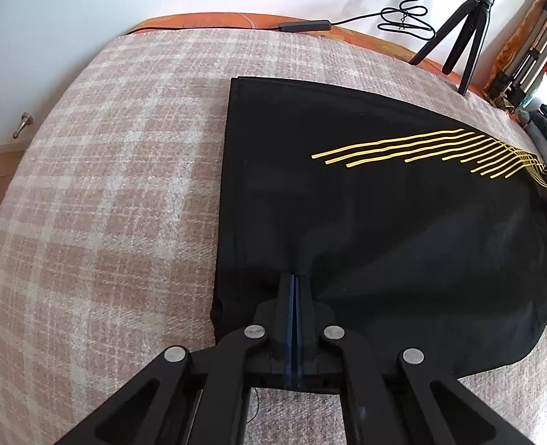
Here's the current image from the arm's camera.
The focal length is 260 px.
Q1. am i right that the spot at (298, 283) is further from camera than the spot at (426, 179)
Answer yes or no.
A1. No

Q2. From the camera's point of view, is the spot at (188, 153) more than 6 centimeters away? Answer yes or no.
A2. Yes

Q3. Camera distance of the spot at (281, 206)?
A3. Somewhere near 14 centimeters.

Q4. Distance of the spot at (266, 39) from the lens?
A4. That's 24 centimeters.

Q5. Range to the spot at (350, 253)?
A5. It's roughly 13 centimeters from the lens.

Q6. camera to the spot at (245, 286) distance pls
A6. Its depth is about 12 centimeters.

